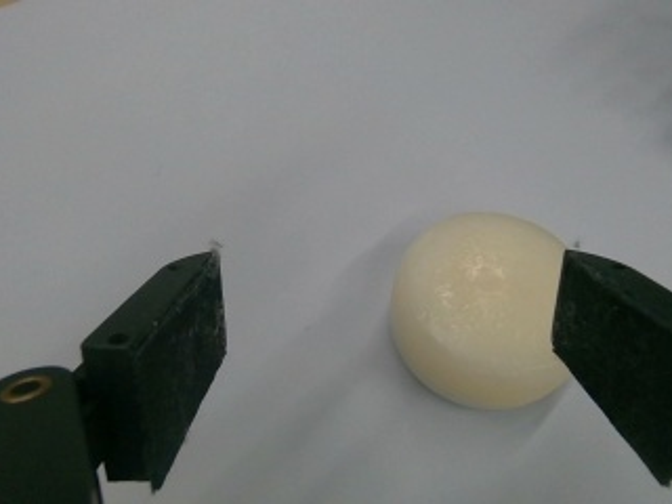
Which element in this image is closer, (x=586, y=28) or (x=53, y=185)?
(x=53, y=185)

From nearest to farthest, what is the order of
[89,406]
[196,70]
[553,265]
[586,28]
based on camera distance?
1. [89,406]
2. [553,265]
3. [196,70]
4. [586,28]

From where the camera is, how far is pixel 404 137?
232 mm

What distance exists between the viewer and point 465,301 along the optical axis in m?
0.141

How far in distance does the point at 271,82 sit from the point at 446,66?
0.102 metres

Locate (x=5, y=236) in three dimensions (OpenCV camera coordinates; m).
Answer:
(-0.144, -0.007, 0.199)

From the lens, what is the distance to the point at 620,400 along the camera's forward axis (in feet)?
0.255

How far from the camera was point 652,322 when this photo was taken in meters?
0.070

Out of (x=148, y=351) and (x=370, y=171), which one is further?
(x=370, y=171)

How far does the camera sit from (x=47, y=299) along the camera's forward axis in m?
0.182

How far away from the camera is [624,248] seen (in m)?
0.196

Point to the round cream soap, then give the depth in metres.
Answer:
(479,309), 0.140 metres

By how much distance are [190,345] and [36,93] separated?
9.58 inches

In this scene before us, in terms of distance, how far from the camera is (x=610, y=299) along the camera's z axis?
8.0 cm

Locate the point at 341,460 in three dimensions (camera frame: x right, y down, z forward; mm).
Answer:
(2, 69, 149)

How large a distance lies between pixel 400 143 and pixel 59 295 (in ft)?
0.546

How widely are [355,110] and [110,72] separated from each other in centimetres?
14.4

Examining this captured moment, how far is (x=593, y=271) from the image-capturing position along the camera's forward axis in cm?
8.5
